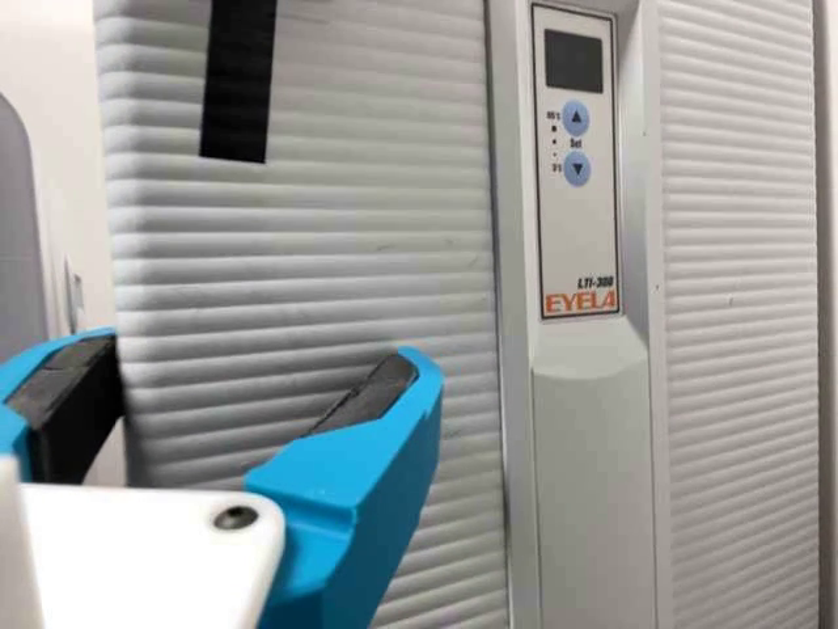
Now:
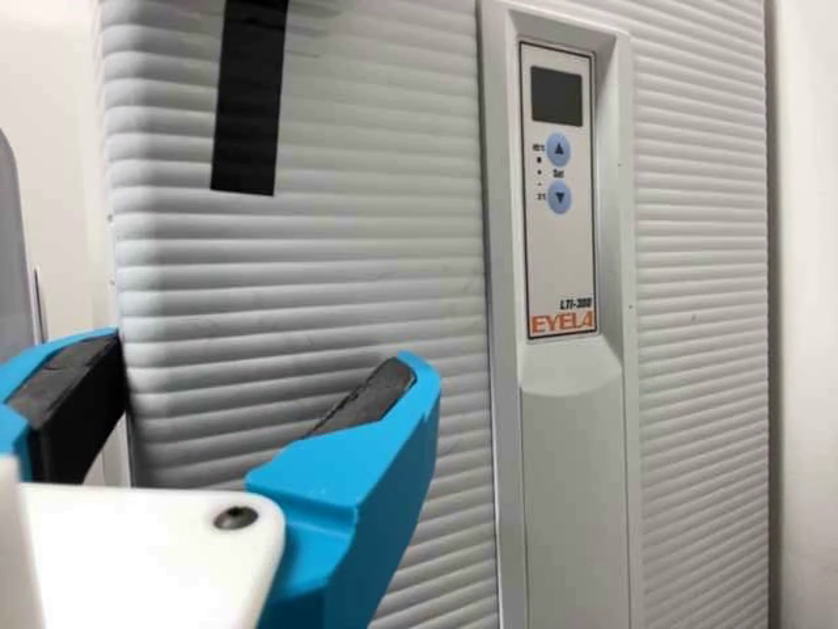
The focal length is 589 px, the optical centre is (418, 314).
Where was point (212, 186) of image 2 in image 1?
[202, 153]
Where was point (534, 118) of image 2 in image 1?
[549, 84]
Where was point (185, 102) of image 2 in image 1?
[174, 67]
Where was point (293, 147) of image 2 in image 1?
[287, 113]
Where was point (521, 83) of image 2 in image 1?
[534, 47]
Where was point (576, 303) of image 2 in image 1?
[596, 282]
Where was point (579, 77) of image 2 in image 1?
[599, 41]
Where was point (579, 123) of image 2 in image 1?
[599, 90]
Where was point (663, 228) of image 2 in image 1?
[695, 203]
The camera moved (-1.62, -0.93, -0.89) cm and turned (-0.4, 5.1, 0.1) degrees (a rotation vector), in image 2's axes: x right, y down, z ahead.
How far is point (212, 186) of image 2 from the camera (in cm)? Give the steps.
In image 1: (202, 153)
Lens distortion: small
With the camera's turn undone = (202, 153) rotated by (0.4, -5.1, -0.1) degrees = (140, 143)
Parallax in x = 140 − 212 = -72 px
Pixels from centre = 140 − 418 = -278 px
Depth = (focal length × move right − pixels from centre × move ahead) ÷ parallax = (589 × (-1.62) − (-278) × (-0.89)) ÷ (-72) = (-954.18 − 247.42) ÷ (-72) = -1201.6 ÷ (-72) = 16.7 cm
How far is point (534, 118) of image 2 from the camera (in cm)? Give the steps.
In image 1: (549, 84)
Lens distortion: small
With the camera's turn undone = (549, 84) rotated by (0.4, -5.1, -0.1) degrees = (495, 83)
Parallax in x = 495 − 534 = -39 px
Pixels from centre = 495 − 418 = 77 px
Depth = (focal length × move right − pixels from centre × move ahead) ÷ parallax = (589 × (-1.62) − 77 × (-0.89)) ÷ (-39) = (-954.18 − (-68.53)) ÷ (-39) = -885.65 ÷ (-39) = 22.7 cm
